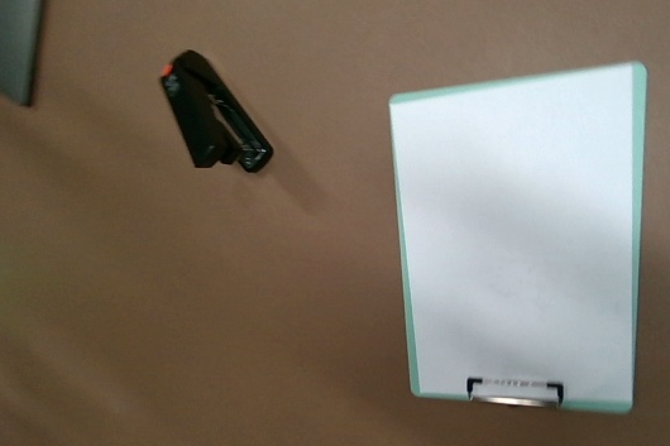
Q1. If a camera held a short fixed distance away must tile images to capture a whole object, which of the white clipboard located at (520, 169) or the black stapler would need more tiles?
A1. The white clipboard

Q2. If a label said the black stapler is longer than the white clipboard located at (520, 169), would the label be inaccurate?
A2. Yes

